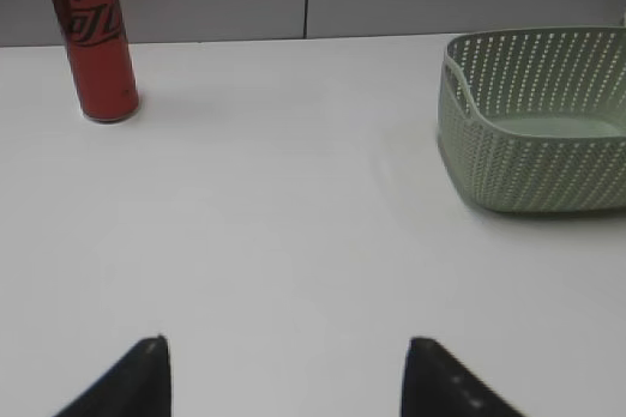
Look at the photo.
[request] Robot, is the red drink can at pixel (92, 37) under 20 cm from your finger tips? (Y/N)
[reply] N.
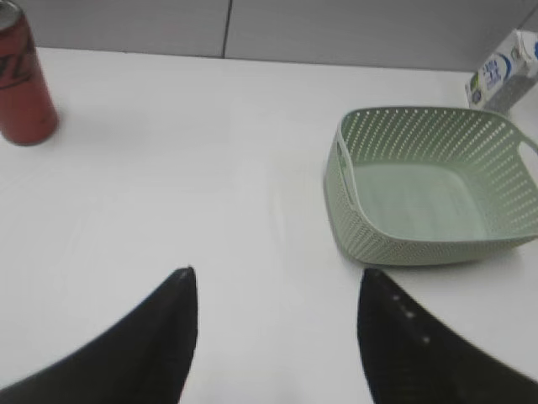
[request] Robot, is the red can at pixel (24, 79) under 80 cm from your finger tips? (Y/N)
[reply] Y.
